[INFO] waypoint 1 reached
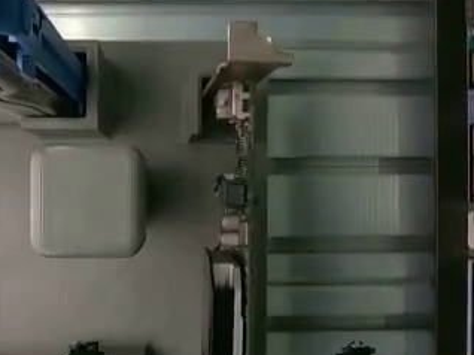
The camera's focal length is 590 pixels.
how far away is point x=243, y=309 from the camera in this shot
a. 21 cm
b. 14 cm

a

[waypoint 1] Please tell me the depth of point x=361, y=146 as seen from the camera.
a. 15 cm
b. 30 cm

b

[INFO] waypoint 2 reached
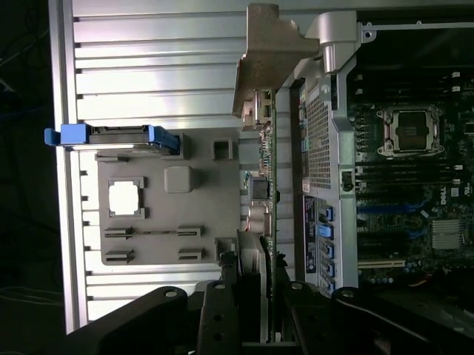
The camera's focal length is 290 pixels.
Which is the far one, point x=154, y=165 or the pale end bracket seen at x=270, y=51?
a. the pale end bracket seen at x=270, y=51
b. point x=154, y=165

b

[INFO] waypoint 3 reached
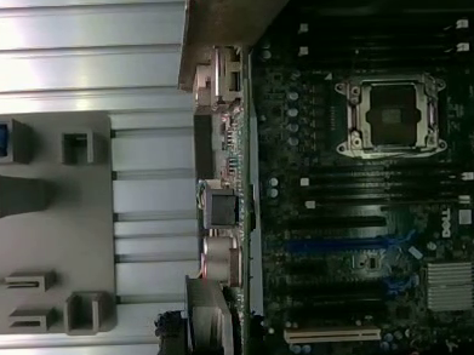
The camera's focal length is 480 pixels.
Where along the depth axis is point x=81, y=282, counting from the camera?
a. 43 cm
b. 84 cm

a

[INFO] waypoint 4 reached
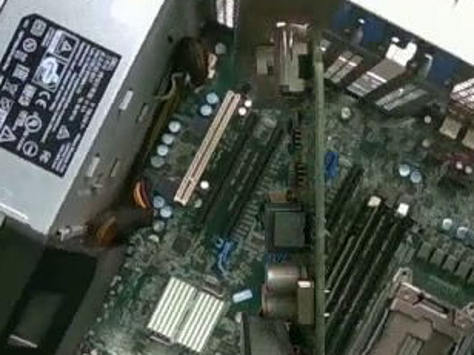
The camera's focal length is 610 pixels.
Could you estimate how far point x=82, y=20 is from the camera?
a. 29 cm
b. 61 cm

a

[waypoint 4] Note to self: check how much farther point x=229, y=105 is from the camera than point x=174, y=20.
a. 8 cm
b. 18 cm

a

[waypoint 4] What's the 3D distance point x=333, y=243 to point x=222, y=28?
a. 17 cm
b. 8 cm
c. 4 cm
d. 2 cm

a

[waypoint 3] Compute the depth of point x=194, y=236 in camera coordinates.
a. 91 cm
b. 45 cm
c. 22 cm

b

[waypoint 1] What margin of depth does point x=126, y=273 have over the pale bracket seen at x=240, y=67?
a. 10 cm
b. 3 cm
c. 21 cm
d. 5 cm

a

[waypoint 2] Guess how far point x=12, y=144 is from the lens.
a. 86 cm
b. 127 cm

b

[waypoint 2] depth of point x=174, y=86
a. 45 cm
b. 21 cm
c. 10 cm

a

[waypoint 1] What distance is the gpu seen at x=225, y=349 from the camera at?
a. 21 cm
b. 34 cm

a

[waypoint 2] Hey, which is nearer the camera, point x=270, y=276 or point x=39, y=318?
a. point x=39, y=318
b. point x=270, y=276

b

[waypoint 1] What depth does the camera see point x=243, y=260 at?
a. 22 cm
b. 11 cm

a

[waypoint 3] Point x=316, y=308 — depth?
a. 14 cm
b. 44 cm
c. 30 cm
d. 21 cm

b

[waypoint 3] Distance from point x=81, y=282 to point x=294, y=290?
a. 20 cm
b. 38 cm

a

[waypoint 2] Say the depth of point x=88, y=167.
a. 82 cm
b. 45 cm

b

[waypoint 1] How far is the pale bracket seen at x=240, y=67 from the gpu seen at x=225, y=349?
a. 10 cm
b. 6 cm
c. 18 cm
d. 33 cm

a

